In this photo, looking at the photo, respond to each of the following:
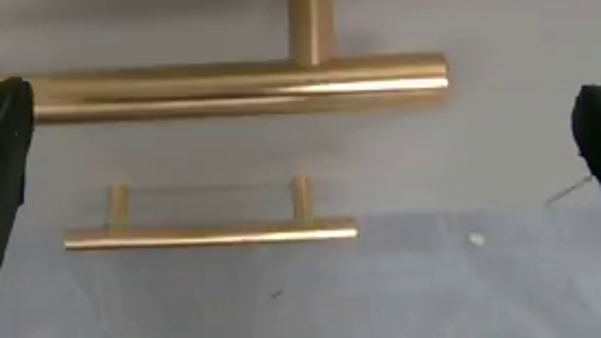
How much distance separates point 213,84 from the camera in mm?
156

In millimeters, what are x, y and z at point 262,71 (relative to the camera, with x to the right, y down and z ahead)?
(-9, -22, 156)

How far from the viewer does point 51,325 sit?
535mm

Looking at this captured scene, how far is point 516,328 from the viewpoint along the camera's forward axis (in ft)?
1.738

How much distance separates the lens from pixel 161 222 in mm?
399

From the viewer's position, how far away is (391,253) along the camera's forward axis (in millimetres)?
541

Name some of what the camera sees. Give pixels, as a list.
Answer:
- brass bar drawer handle [95,95]

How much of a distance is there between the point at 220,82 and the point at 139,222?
258 millimetres

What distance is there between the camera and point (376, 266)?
1.769 ft

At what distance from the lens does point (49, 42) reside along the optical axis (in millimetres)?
195

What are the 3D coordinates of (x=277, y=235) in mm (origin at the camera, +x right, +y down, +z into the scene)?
(-12, 32, 349)

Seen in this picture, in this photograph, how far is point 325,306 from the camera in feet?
1.753
